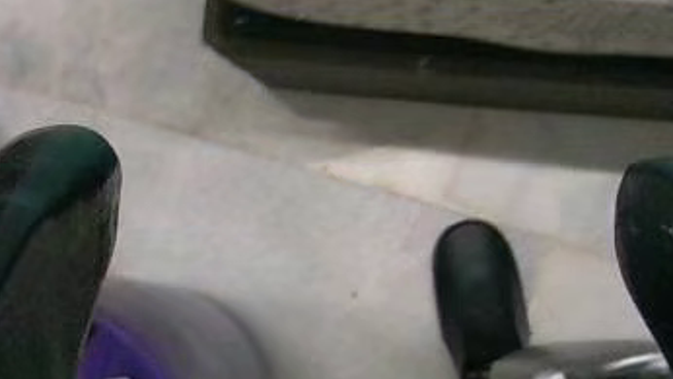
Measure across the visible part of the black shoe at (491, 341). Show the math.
Real span ≈ 6.0 cm
Edges: (447, 349), (528, 336)
Apparent span = √((528 − 447)² + (349 − 336)²) = 82 px
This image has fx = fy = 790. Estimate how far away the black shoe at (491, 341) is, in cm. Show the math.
Depth = focal length × real span ÷ apparent span = 790 × 6.0 ÷ 82 = 57.8 cm
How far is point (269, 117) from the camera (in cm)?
67.6
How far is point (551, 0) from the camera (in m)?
0.318
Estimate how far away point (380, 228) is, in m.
0.663
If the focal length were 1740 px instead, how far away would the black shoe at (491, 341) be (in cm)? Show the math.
Depth = focal length × real span ÷ apparent span = 1740 × 6.0 ÷ 82 = 127.3 cm
